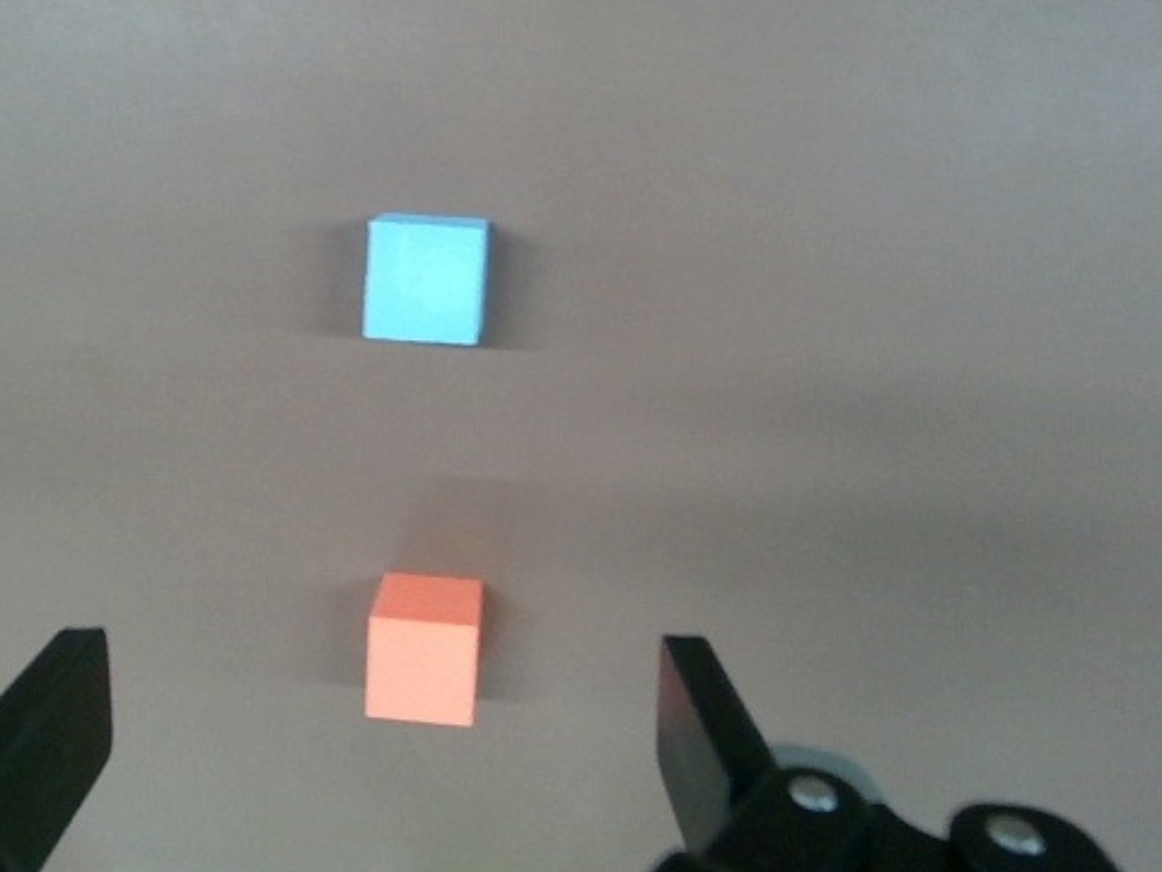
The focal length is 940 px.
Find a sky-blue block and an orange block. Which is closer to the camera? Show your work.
Sky-blue block: pixel (426, 281), depth: about 47.2 cm
Orange block: pixel (426, 619), depth: about 52.5 cm
Compare the depths: 47.2 < 52.5
Closer: sky-blue block
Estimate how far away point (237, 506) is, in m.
0.573
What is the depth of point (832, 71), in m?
0.502
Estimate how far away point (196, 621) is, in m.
0.589
